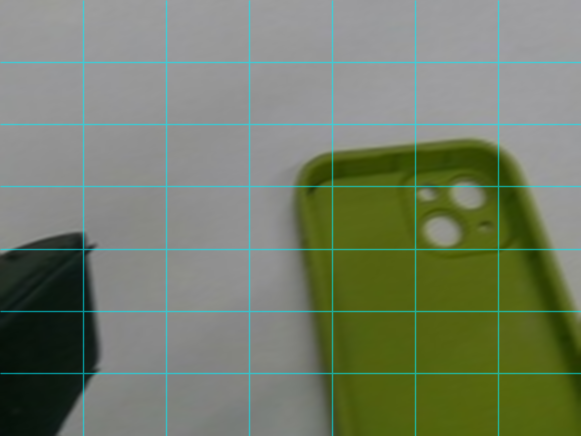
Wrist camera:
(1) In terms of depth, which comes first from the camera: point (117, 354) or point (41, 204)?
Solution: Point (117, 354)
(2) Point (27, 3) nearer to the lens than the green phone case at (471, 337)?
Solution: Nope
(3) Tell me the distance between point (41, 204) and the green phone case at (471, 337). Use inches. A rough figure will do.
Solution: 6 inches
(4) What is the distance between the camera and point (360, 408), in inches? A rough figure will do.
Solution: 6 inches
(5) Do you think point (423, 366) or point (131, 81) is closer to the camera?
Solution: Point (423, 366)
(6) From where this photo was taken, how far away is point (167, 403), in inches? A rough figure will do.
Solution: 6 inches
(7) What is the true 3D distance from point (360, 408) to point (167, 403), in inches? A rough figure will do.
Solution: 2 inches
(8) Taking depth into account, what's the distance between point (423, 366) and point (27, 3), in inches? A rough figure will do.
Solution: 8 inches
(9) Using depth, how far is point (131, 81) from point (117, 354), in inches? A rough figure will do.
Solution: 4 inches
